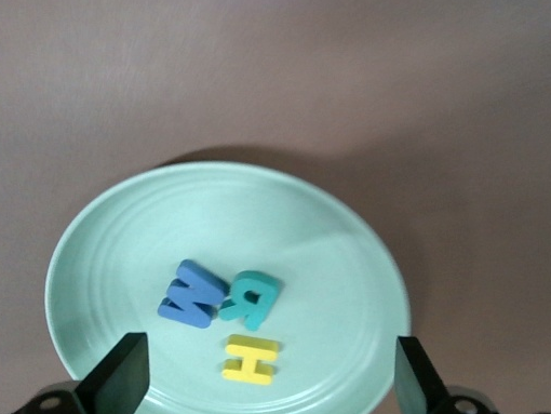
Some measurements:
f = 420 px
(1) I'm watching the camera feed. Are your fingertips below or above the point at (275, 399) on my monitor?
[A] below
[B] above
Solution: B
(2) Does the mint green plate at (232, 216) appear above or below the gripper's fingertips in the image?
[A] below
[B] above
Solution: B
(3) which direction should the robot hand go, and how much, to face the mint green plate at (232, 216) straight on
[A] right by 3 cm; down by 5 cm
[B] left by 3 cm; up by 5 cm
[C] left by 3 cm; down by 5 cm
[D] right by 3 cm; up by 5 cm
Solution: B
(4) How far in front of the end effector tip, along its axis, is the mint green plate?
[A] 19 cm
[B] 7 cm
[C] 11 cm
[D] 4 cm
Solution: B
